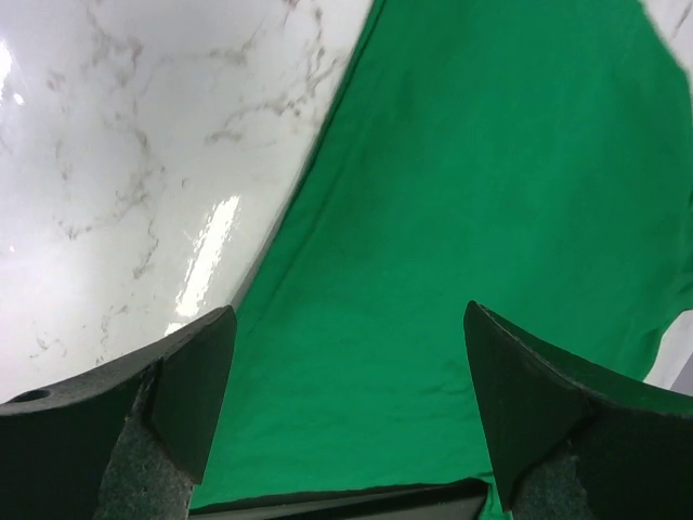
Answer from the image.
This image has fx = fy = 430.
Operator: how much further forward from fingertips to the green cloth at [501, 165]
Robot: 15.5 cm.
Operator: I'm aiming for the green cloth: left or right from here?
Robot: Right.
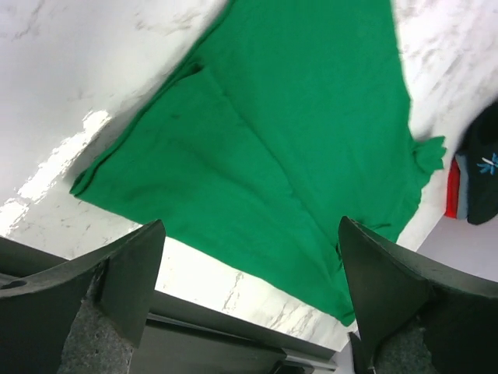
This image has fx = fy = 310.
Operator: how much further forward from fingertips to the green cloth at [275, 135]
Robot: 14.3 cm.
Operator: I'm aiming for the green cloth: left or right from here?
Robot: Right.
